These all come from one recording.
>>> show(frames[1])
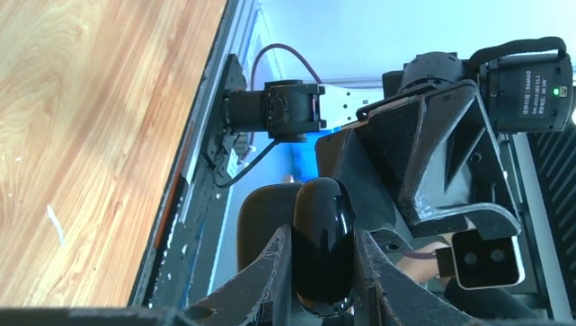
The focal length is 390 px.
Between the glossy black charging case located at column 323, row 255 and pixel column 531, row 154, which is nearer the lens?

glossy black charging case located at column 323, row 255

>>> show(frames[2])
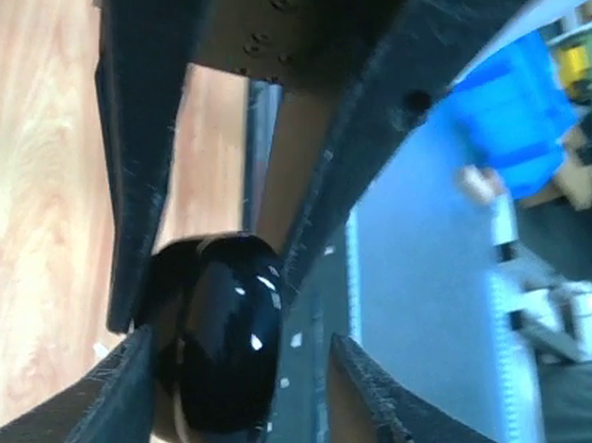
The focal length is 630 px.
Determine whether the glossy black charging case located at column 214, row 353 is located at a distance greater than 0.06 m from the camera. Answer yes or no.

Yes

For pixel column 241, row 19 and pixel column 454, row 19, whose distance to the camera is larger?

pixel column 241, row 19

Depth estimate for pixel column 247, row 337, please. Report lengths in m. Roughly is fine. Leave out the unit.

0.13

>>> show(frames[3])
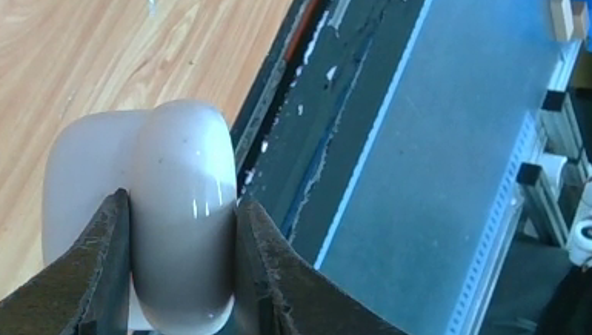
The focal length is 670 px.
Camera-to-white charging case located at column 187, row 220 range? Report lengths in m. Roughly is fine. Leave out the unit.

0.13

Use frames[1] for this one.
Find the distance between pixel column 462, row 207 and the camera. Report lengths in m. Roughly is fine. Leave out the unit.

0.18

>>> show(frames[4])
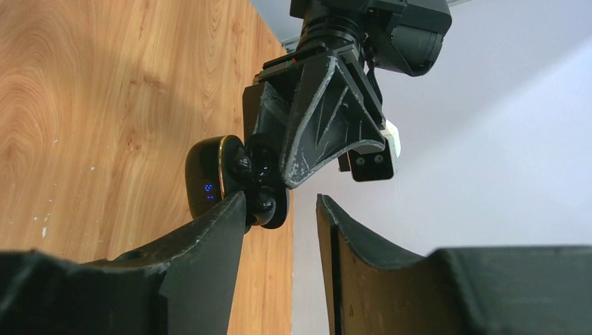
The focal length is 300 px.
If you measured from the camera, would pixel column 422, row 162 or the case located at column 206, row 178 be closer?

case located at column 206, row 178

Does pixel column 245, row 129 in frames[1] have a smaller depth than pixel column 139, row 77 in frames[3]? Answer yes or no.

No

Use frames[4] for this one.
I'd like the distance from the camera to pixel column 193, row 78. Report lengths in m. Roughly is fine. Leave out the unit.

0.45

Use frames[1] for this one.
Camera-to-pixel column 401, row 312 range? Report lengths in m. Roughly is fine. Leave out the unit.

0.07

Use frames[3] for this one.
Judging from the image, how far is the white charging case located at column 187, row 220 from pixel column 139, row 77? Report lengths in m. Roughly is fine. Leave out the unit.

0.23

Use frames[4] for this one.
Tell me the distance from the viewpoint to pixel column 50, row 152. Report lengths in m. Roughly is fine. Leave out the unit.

0.27

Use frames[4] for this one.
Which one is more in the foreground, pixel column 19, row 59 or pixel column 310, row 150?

pixel column 310, row 150

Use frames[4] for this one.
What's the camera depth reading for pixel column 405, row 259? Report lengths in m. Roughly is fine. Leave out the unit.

0.07

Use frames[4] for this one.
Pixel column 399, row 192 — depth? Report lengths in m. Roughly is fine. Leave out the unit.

0.62

